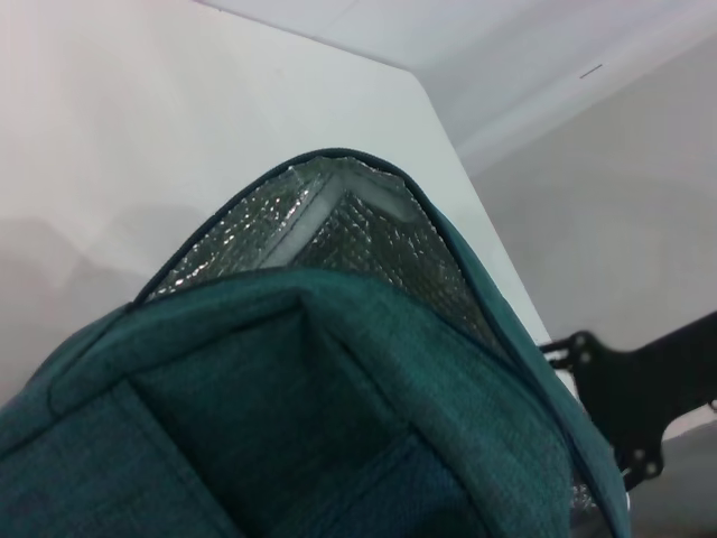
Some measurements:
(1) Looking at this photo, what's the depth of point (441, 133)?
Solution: 84.1 centimeters
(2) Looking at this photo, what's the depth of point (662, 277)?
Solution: 149.7 centimeters
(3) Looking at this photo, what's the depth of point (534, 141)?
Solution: 153.9 centimeters
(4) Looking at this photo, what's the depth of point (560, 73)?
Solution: 112.6 centimeters
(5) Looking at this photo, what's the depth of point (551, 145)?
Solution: 152.6 centimeters
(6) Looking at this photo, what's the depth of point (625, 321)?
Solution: 155.0 centimeters
